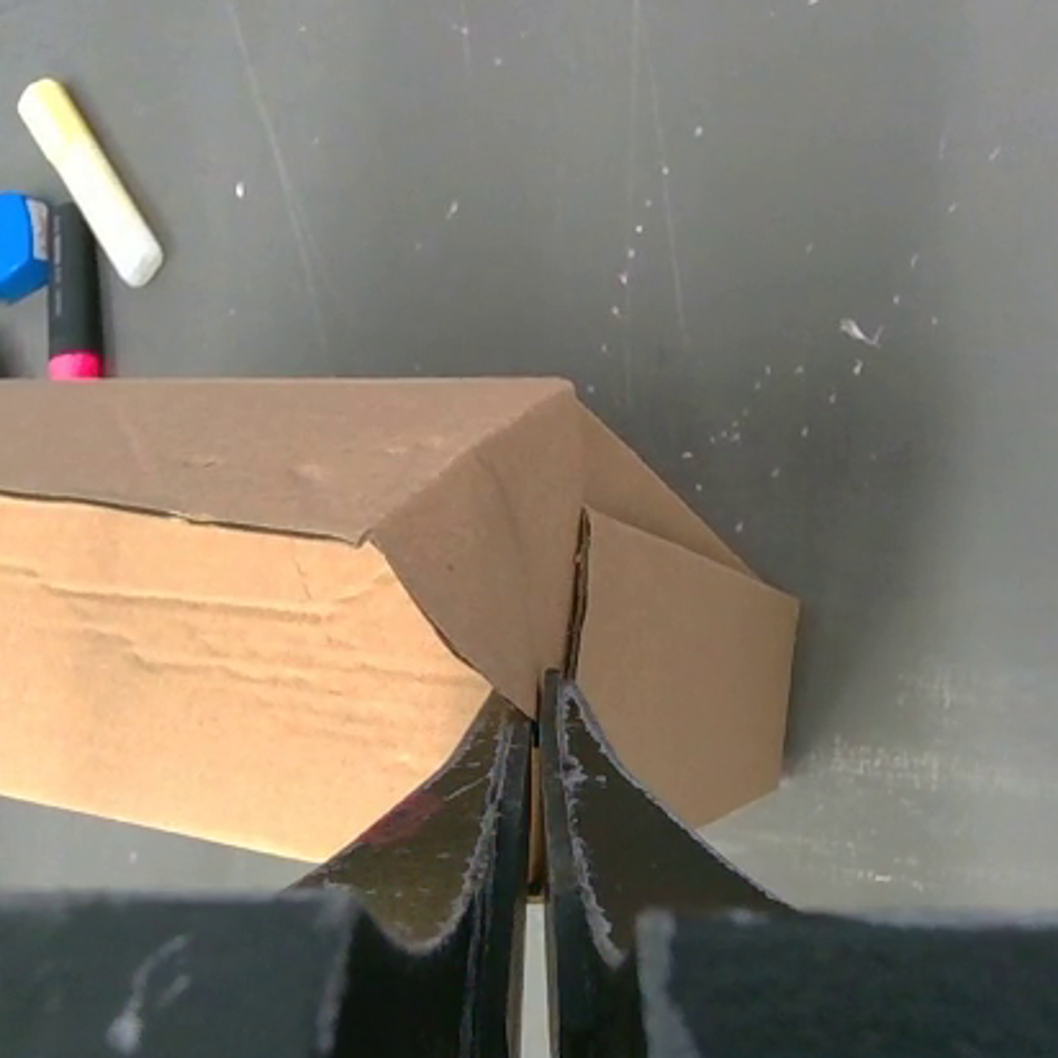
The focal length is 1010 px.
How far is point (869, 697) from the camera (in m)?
0.309
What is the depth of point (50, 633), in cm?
19.7
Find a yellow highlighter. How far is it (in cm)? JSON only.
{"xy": [47, 111], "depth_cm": 46.3}
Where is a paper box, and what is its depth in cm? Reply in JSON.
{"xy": [219, 612], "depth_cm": 17.9}
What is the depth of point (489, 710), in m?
0.130
